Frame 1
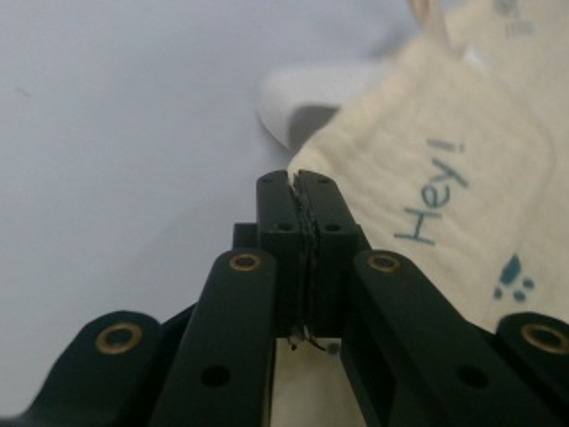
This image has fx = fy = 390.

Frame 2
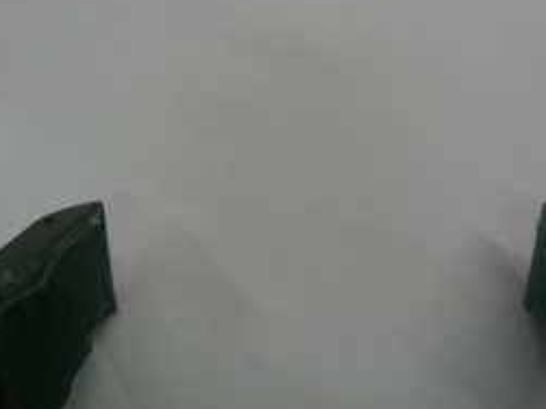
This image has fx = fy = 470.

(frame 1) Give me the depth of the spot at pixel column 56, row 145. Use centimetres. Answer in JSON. {"result_cm": 14.1}
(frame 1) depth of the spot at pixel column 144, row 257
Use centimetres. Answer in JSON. {"result_cm": 12.6}
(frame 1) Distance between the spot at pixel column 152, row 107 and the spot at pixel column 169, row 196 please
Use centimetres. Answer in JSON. {"result_cm": 3.9}
